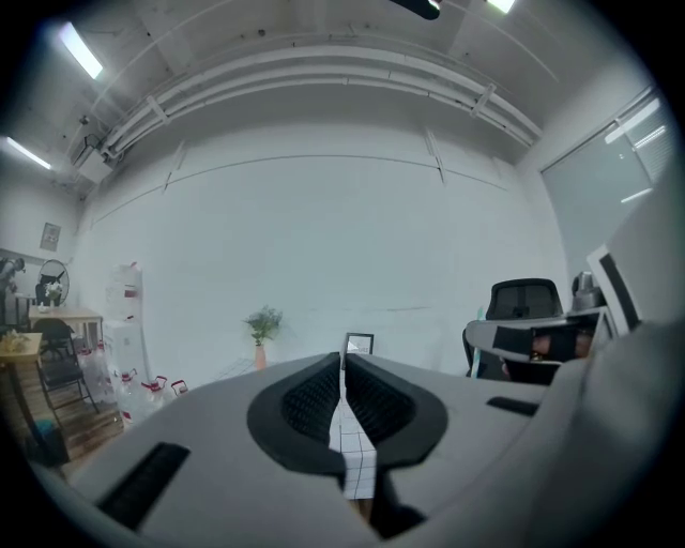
**Question:** How far does the spot at pixel (321,364) lie from the point of view of this shot? Answer in a sentence.
**Answer:** From the viewpoint of this photo, the spot at pixel (321,364) is 0.089 m away.

**Question:** How far away from the viewer does the spot at pixel (410,336) sit? Answer in a sentence.
**Answer:** The spot at pixel (410,336) has a depth from the camera of 0.927 m.

**Question:** Camera-to-spot at pixel (380,306) range? Answer in a sentence.
**Answer:** The depth of the spot at pixel (380,306) is 0.946 m.

**Question:** please estimate depth for the spot at pixel (424,258)
Answer in a sentence.
**Answer:** The spot at pixel (424,258) is at a depth of 1.003 m.

**Question:** Estimate how far from the lens the spot at pixel (255,146) is. Answer in a sentence.
**Answer:** The range from the camera to the spot at pixel (255,146) is 1.092 m.

**Question:** Can you measure the spot at pixel (255,146) to the spot at pixel (424,258)? Answer in a sentence.
**Answer:** The direct distance between the spot at pixel (255,146) and the spot at pixel (424,258) works out to 1.652 m.

